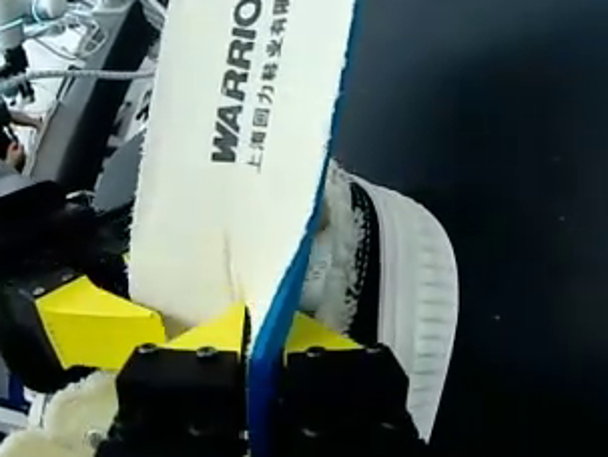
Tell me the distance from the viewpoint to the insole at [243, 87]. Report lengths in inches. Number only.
3.9
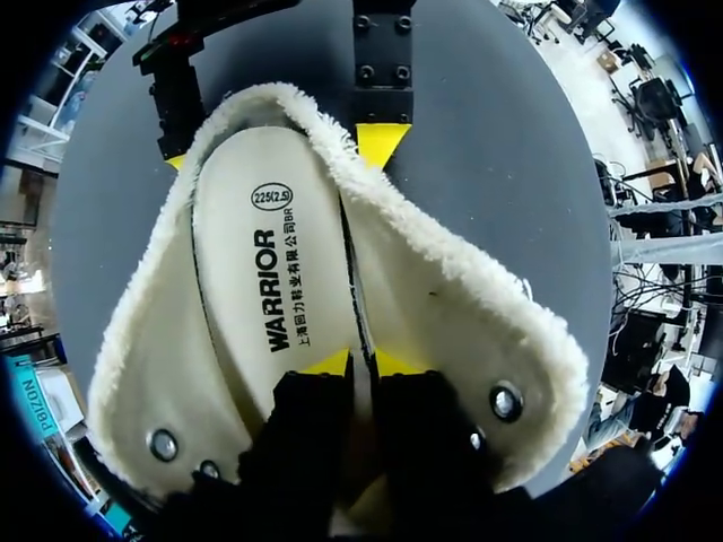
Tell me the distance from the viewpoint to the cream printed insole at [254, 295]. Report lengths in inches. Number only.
3.5
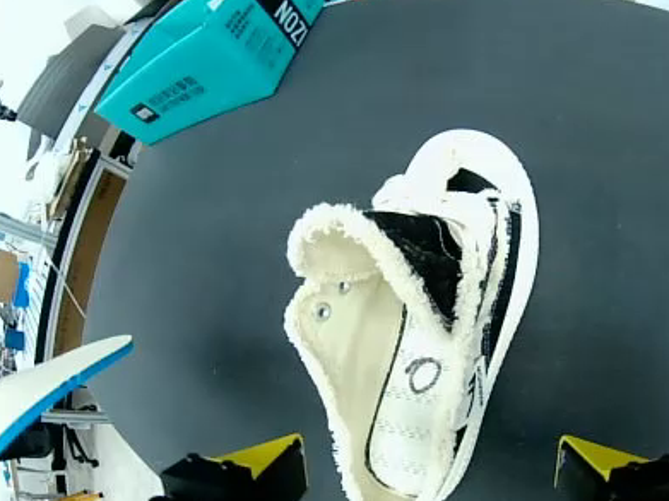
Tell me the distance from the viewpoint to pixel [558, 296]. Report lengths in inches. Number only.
7.9
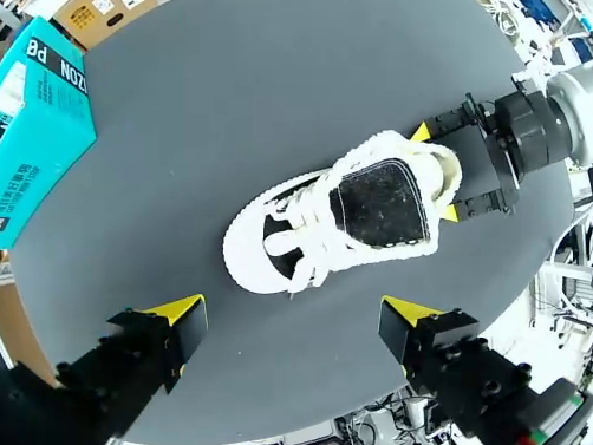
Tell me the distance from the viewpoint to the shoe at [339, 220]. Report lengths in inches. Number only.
7.2
